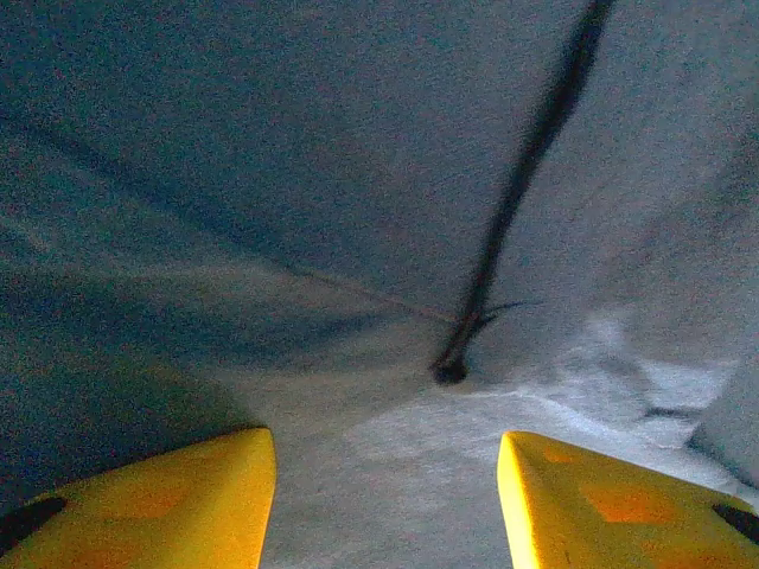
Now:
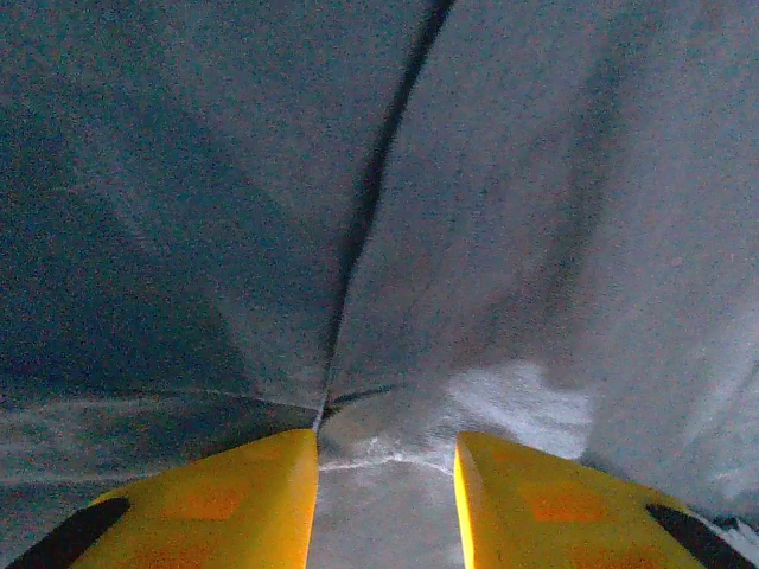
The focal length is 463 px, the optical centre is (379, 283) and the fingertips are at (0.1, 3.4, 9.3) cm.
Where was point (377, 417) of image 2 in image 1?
[524, 336]
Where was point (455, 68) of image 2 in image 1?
out of view
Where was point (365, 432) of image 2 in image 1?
[510, 352]
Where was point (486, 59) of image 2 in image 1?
out of view
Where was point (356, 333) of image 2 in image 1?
[522, 228]
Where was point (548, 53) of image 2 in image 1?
out of view
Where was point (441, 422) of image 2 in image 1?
[574, 353]
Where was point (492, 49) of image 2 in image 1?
out of view
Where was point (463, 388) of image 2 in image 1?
[602, 315]
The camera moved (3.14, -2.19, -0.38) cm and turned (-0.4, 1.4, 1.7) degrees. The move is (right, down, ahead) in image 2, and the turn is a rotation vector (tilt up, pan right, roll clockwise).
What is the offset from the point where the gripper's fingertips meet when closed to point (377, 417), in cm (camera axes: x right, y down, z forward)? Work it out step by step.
In image 1: (524, 336)
Lens distortion: small
Without the rotation = (524, 336) rotated by (0.4, -1.4, -1.7) degrees = (513, 328)
Shift in x = 513 - 377 = 136 px
Pixels from centre = 513 - 379 = 134 px
Depth = (focal length * move right - pixels from centre * move ahead) / shift = (463 * 3.14 - 134 * (-0.38)) / 136 = (1453.82 - (-50.92)) / 136 = 1504.74 / 136 = 11.1 cm
Right of the camera = (x - centre x) * depth / focal length = (377 - 379) * 11.1 / 463 = 0.0 cm
Down from the camera = (y - centre y) * depth / focal length = (417 - 283) * 11.1 / 463 = 3.2 cm
From the fingertips = (right, down, depth) - fingertips = (0.0, 3.2, 11.1) - (0.1, 3.4, 9.3) = (-0.1, -0.2, 1.8) cm
Would closing now pinch that exact spot? no
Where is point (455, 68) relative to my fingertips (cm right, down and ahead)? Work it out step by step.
In image 1: out of view, so can't triangulate
Depth ~ 7.4 cm
Right of the camera = (x - centre x) * depth / focal length = (455 - 379) * 7.4 / 463 = 1.2 cm
Down from the camera = (y - centre y) * depth / focal length = (68 - 283) * 7.4 / 463 = -3.4 cm
From the fingertips = (right, down, depth) - fingertips = (1.2, -3.4, 7.4) - (0.1, 3.4, 9.3) = (1.1, -6.8, -1.9) cm
Would closing now pinch that exact spot? no
